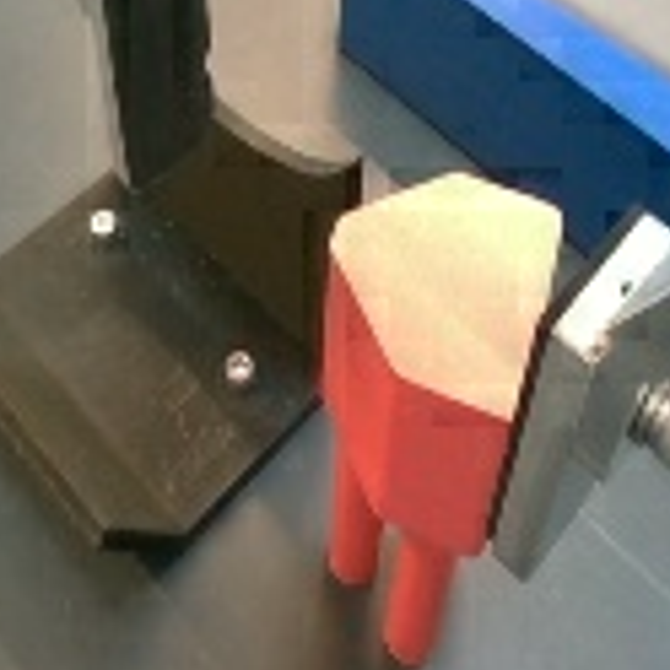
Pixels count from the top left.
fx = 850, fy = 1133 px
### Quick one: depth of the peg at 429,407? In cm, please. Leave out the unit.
17.6

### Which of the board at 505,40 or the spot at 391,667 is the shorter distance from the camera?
spot at 391,667

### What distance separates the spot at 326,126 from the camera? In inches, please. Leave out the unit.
14.9

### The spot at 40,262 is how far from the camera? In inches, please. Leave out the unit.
12.4

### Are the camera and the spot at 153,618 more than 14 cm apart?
yes

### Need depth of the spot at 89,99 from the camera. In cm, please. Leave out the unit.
37.8

